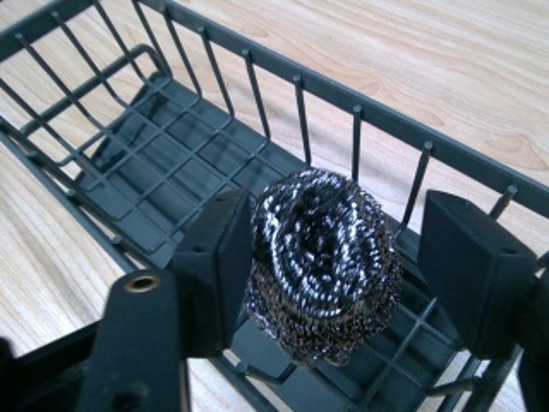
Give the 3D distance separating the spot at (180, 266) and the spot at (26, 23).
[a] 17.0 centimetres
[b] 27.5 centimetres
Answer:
[a]
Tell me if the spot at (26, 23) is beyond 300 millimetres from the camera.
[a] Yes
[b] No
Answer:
[b]
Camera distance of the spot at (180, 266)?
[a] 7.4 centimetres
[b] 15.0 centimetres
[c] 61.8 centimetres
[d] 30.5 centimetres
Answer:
[a]
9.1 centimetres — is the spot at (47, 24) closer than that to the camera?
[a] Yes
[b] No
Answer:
[b]
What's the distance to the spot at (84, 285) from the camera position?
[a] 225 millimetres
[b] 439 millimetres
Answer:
[a]
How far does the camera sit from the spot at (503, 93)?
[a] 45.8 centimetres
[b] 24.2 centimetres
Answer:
[b]
